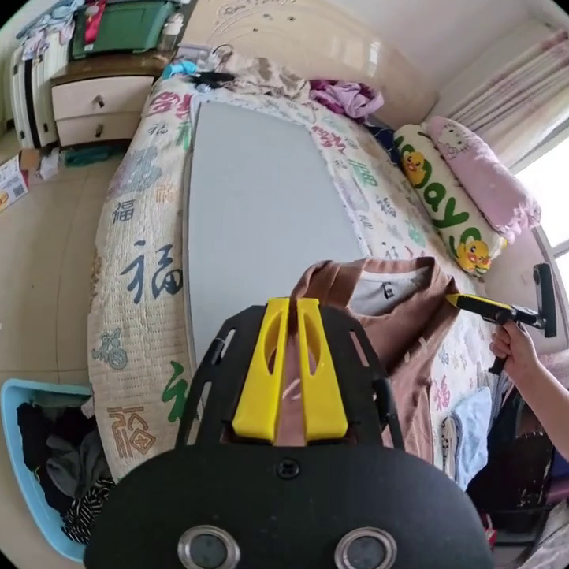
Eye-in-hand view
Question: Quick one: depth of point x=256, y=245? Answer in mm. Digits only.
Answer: 466

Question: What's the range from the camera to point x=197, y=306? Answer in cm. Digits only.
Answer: 36.0

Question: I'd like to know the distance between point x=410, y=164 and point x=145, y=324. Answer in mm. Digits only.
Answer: 1522

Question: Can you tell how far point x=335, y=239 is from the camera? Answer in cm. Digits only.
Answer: 59.0

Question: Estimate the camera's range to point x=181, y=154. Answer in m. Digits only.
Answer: 0.493

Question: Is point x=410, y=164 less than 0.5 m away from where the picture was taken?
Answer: No

